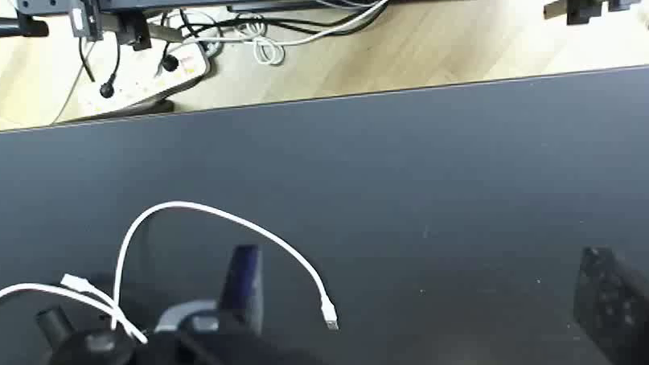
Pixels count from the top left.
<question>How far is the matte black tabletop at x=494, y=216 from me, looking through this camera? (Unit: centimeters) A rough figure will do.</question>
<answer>61 centimeters</answer>
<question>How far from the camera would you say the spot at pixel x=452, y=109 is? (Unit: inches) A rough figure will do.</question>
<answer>23 inches</answer>
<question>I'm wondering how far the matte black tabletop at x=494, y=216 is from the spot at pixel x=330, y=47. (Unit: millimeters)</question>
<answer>890 millimeters</answer>
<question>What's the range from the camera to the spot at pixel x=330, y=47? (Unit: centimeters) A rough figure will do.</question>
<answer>141 centimeters</answer>
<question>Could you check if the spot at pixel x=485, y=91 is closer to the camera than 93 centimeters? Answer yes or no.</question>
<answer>yes</answer>
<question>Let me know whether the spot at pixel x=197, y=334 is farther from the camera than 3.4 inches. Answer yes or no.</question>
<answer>yes</answer>
